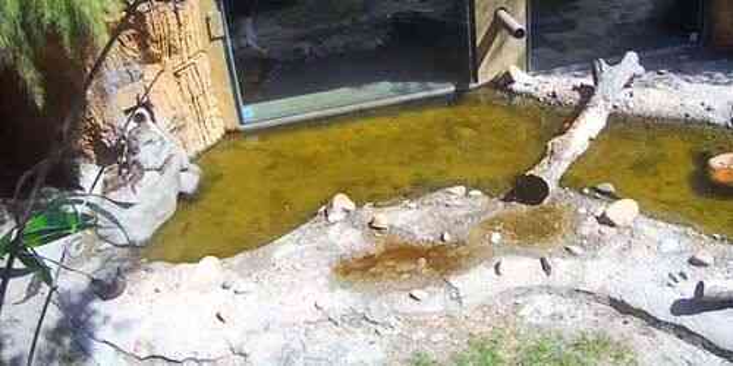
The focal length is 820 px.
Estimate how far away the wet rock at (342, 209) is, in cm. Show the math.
Opposite edges: (326, 219), (351, 198)
Physical size ≈ 19.2 cm
Apparent size = √((351 − 326)² + (219 − 198)²) = 33 px
Depth = focal length × physical size / apparent size = 820 × 19.2 / 33 = 477.1 cm
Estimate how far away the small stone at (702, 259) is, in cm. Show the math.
Opposite edges: (688, 259), (714, 259)
Physical size ≈ 12.5 cm
Apparent size = 714 − 688 = 26 px
Depth = focal length × physical size / apparent size = 820 × 12.5 / 26 = 394.2 cm
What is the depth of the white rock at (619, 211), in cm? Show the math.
Opposite edges: (600, 215), (638, 215)
Physical size ≈ 20.7 cm
Apparent size = 638 − 600 = 38 px
Depth = focal length × physical size / apparent size = 820 × 20.7 / 38 = 446.7 cm
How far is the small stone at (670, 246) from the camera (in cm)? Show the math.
Opposite edges: (656, 246), (681, 246)
Physical size ≈ 12.4 cm
Apparent size = 681 − 656 = 25 px
Depth = focal length × physical size / apparent size = 820 × 12.4 / 25 = 406.7 cm
